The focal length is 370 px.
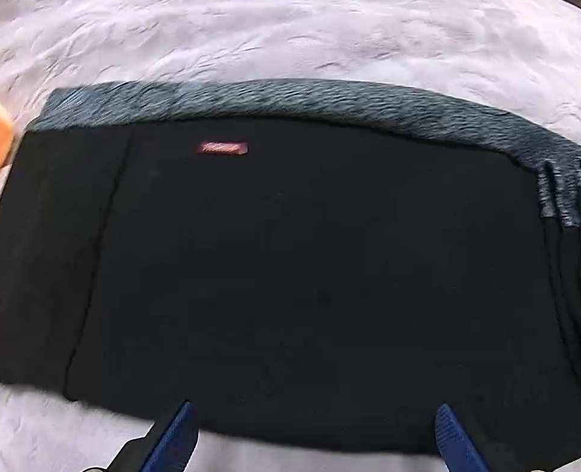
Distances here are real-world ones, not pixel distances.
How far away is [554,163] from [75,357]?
0.298 metres

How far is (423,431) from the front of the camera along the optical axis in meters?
0.137

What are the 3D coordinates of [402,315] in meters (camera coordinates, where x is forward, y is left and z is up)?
(0.158, -0.051, -0.035)

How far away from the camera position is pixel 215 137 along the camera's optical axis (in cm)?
20.1

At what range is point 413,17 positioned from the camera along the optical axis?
0.903 ft

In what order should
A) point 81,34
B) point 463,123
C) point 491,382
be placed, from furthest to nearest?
point 81,34
point 463,123
point 491,382

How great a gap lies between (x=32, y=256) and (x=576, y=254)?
31.1cm

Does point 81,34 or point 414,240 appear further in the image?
point 81,34

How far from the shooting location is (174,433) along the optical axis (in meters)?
0.092

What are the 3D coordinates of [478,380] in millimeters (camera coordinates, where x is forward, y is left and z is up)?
(145, -87, -64)

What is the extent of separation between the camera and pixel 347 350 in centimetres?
15.3

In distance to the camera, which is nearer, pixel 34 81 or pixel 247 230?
pixel 247 230

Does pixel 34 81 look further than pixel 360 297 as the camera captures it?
Yes

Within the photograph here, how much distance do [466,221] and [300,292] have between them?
3.68 inches

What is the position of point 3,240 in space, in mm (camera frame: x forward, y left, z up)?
(184, 182, 8)

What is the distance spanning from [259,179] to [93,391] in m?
0.132

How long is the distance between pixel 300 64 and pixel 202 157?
0.112m

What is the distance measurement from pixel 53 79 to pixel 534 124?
374mm

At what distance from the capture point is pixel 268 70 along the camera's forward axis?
0.807ft

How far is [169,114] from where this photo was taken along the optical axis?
20.8cm

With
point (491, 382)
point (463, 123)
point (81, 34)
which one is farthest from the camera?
point (81, 34)

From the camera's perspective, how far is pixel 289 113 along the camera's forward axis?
0.668 feet

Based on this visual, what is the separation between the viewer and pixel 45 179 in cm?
19.7
